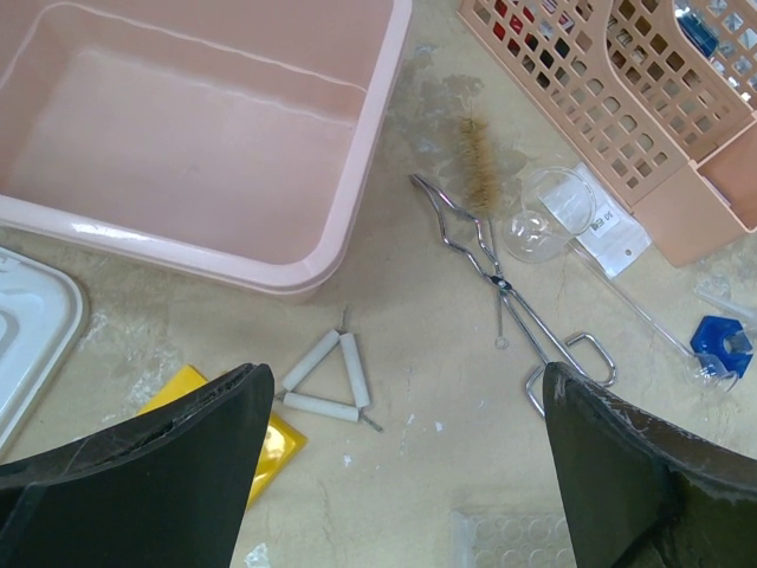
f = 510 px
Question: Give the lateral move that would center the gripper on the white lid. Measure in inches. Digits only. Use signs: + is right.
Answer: -11.3

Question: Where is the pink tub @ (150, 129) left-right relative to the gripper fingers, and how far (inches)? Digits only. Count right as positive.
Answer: -8.6

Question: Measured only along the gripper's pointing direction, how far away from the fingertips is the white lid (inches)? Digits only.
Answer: 5.7

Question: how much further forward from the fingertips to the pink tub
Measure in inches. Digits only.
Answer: 11.2

